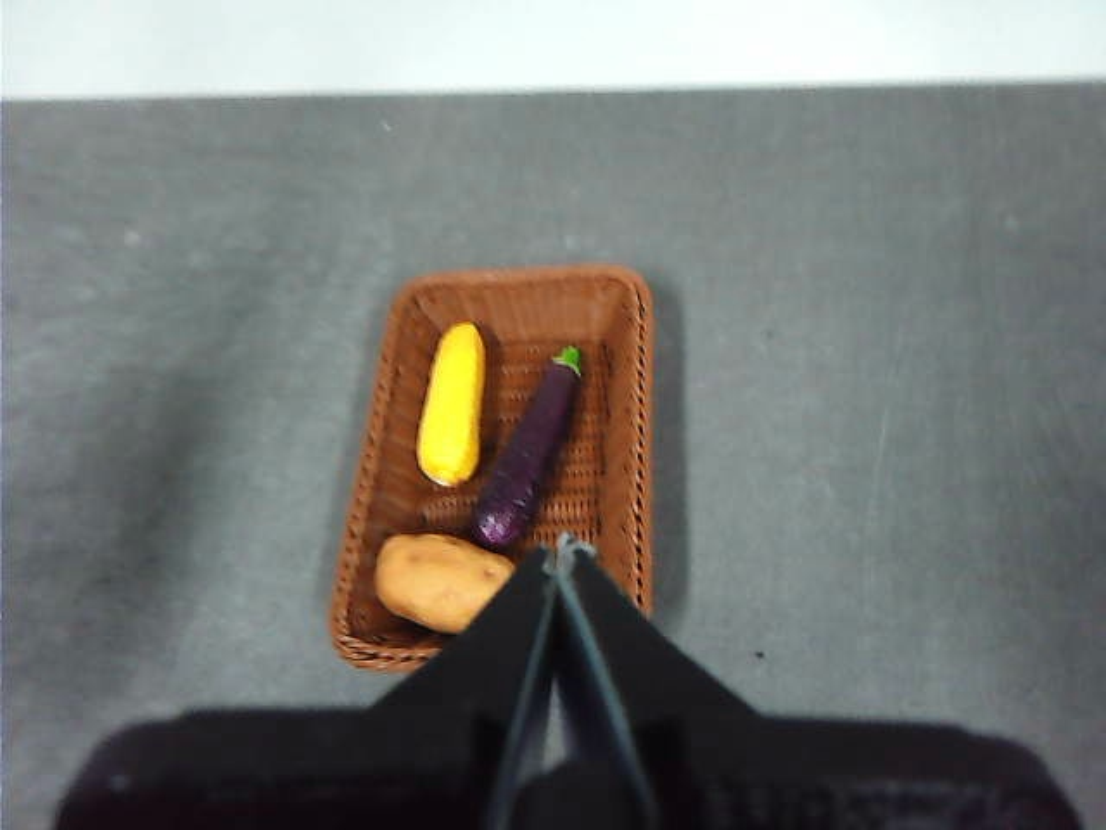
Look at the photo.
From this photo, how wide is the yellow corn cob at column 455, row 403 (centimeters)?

4.2

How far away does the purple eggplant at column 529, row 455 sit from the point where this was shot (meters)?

0.520

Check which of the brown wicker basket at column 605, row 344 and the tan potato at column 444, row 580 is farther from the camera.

brown wicker basket

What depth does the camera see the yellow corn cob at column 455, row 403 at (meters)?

0.541

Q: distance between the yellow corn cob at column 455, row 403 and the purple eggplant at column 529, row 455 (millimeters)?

67

